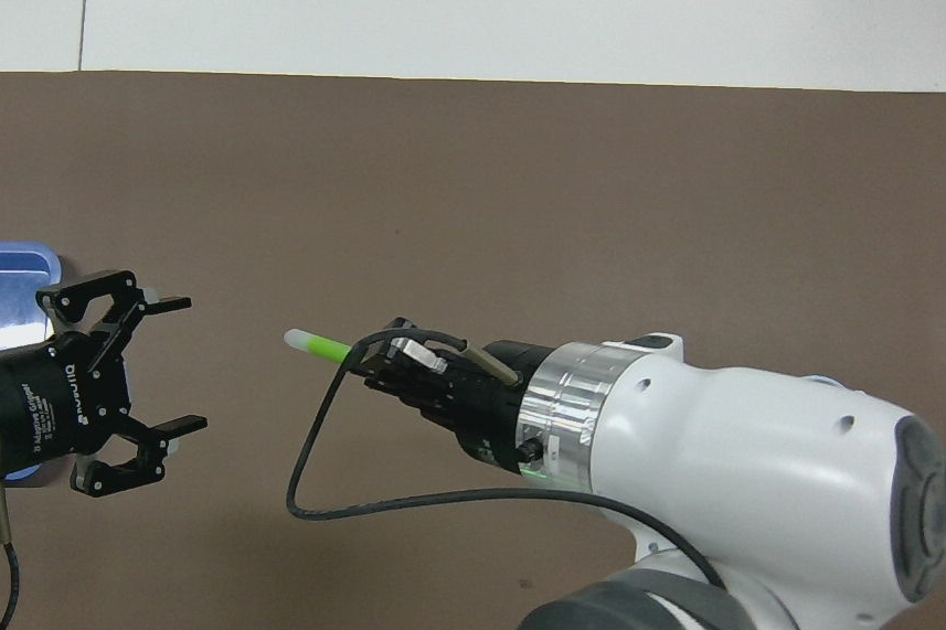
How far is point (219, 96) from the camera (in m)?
0.93
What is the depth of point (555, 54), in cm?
94.0
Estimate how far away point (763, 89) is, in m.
0.93
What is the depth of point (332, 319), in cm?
89.3
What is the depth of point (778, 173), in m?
0.93
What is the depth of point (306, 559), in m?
0.85
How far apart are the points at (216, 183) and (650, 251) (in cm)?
53.1
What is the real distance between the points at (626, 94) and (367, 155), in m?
0.33
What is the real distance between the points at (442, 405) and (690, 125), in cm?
68.5
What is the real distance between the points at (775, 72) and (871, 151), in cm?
15.2
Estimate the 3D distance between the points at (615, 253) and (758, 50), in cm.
32.1
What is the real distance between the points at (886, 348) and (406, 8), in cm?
71.2
